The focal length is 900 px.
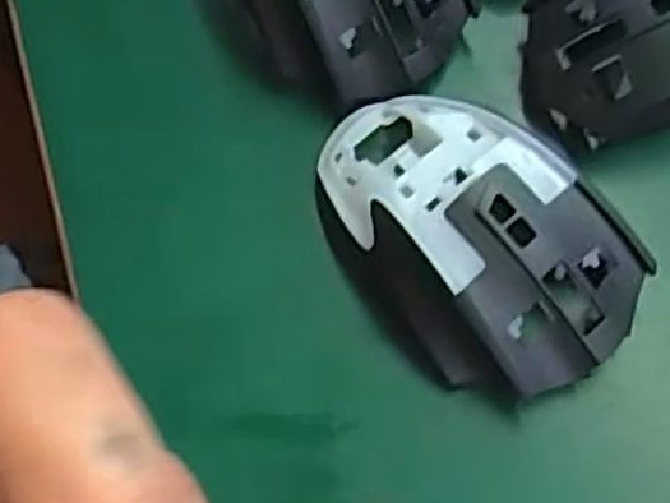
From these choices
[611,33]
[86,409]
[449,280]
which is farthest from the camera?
[611,33]

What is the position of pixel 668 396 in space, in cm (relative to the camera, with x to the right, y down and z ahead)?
(10.5, 4.5, 27.7)

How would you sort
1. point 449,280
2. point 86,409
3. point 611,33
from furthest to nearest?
1. point 611,33
2. point 449,280
3. point 86,409

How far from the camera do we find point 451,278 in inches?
10.48

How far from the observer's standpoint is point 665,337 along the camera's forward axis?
0.283 metres

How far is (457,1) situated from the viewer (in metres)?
0.318

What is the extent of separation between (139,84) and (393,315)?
151 mm

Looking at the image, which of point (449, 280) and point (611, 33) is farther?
point (611, 33)

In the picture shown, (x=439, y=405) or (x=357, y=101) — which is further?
(x=357, y=101)

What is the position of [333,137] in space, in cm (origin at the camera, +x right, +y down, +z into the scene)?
(0.0, -3.9, 31.1)

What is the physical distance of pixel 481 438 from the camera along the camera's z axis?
0.918 ft

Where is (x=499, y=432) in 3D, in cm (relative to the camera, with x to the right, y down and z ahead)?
(5.2, 5.7, 27.9)

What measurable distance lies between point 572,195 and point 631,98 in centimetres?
4.2

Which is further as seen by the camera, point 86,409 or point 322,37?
point 322,37

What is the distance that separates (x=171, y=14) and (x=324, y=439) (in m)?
0.186

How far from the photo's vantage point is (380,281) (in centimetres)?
28.7

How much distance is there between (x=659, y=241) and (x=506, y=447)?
85 mm

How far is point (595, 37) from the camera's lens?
29.8 cm

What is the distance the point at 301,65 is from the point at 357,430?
129 millimetres

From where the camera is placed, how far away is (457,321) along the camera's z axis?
281 mm

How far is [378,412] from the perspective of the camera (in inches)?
11.26

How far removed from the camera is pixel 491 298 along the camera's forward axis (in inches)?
10.55
